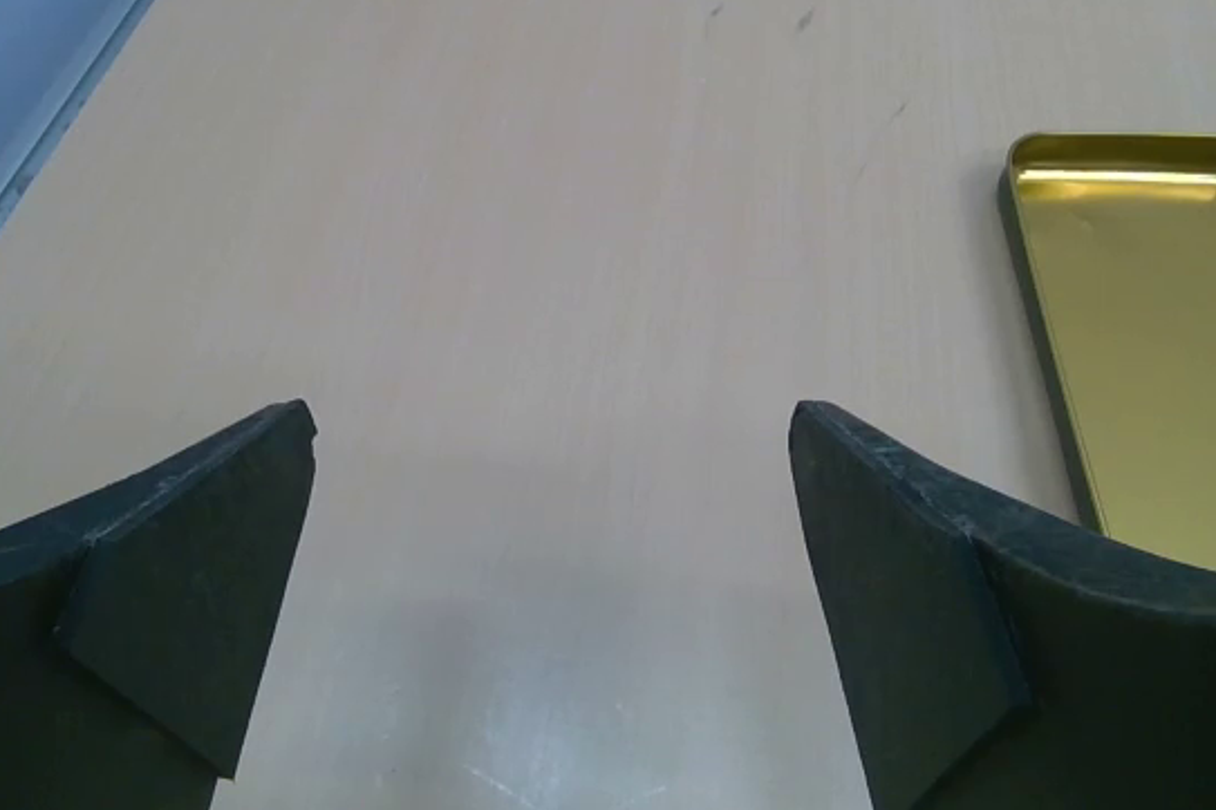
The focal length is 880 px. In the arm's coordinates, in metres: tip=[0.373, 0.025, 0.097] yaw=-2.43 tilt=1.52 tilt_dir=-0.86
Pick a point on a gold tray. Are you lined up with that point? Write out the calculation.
Gold tray: pixel (1154, 242)
Going straight down, the gripper lands at: (571, 586)
Offset right in the picture: about 0.180 m
Offset up in the picture: about 0.101 m
Picture right, in the arm's axes = (cos(yaw), sin(yaw)) = (cos(-2.43), sin(-2.43)) = (-0.757, -0.653)
Picture up, in the arm's axes = (-sin(yaw), cos(yaw)) = (0.653, -0.757)
Move = offset right * picture right + offset up * picture up = 0.180 * (-0.757, -0.653) + 0.101 * (0.653, -0.757) = (-0.070, -0.194) m
New position = tip + move = (0.373, 0.025) + (-0.070, -0.194) = (0.303, -0.169) m
Length of the move = sqrt((-0.070)^2 + (-0.194)^2) = 0.206 m
Lined up (within 0.02 m)? 0.206 >= 0.02, so no
